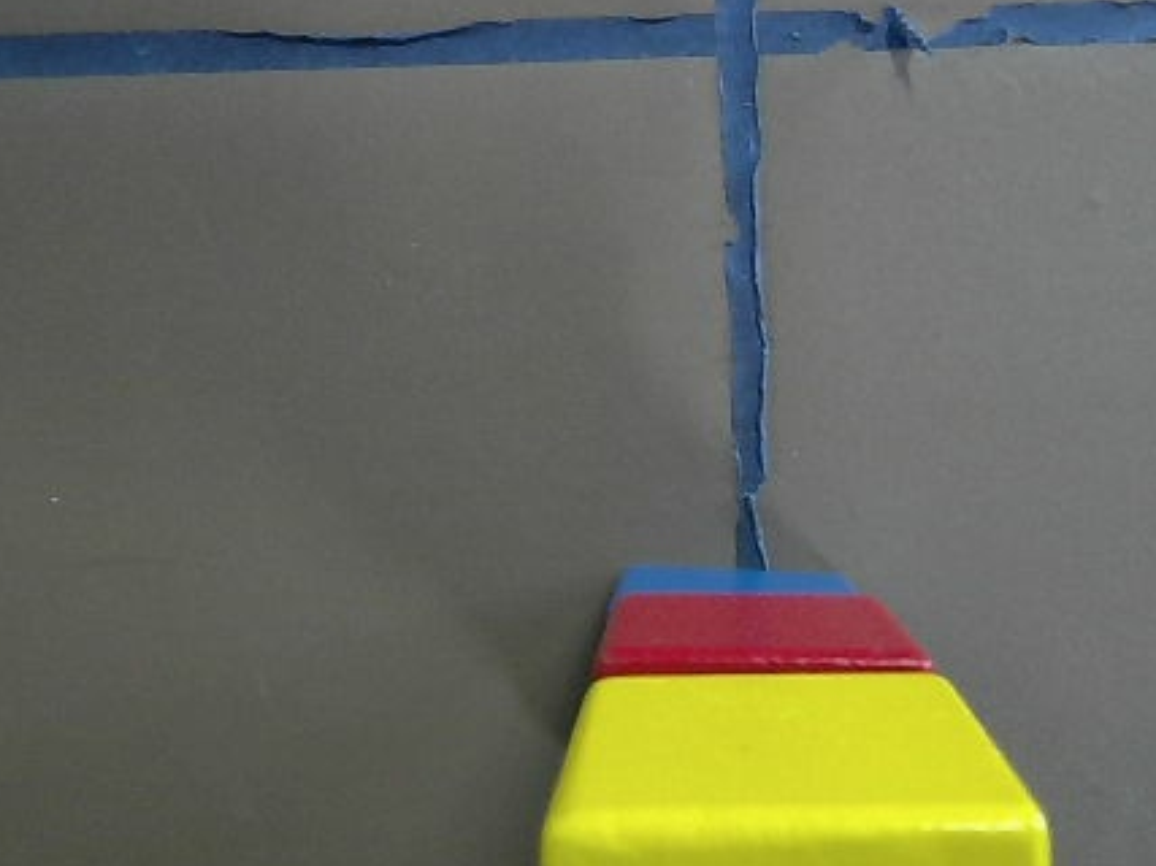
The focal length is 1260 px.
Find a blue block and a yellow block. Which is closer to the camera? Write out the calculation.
Blue block: pixel (653, 580), depth ≈ 26.8 cm
Yellow block: pixel (829, 813), depth ≈ 14.2 cm
Compare the depths: 14.2 < 26.8
Answer: yellow block
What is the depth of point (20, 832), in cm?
27.7
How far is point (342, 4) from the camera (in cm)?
28.8
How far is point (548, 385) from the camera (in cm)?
28.4
